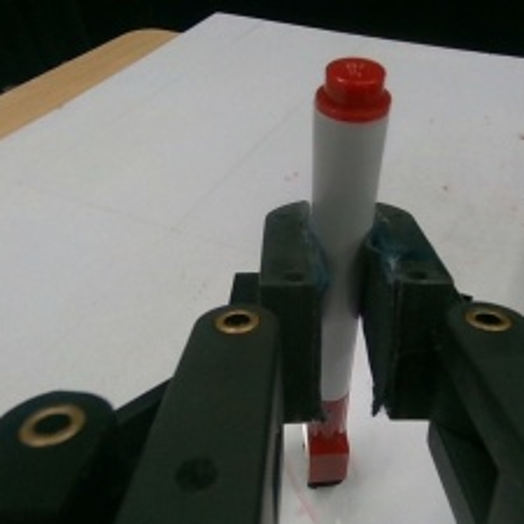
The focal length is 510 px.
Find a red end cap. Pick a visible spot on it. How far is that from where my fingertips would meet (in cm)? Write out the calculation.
Where the fingertips would meet: at (330, 257), depth ≈ 10.8 cm
Red end cap: at (352, 96), depth ≈ 8.1 cm
Ahead = object depth − fingertip depth = 8.1 − 10.8 = -2.7 cm
Right of the fingertips ≈ 0.3 cm
Down from the fingertips ≈ -2.5 cm
Straight-line distance = √(ahead² + right² + down²) = √((-2.7)² + 0.3² + (-2.5)²) = 3.7 cm
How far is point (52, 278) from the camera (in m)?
0.221
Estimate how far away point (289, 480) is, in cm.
15.1
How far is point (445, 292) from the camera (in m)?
0.084
